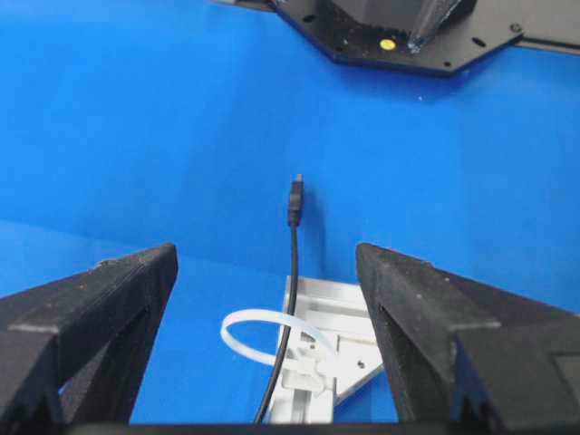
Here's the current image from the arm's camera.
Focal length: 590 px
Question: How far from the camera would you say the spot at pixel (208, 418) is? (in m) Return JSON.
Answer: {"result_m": 0.277}

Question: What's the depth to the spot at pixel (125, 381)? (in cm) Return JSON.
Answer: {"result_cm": 12.4}

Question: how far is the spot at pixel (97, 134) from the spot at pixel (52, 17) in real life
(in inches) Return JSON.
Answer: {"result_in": 4.6}

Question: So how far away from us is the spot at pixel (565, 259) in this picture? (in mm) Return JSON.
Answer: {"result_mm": 320}

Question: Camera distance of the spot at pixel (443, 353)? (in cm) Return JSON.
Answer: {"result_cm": 8.8}

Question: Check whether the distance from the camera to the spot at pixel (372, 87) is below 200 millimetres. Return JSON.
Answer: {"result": false}

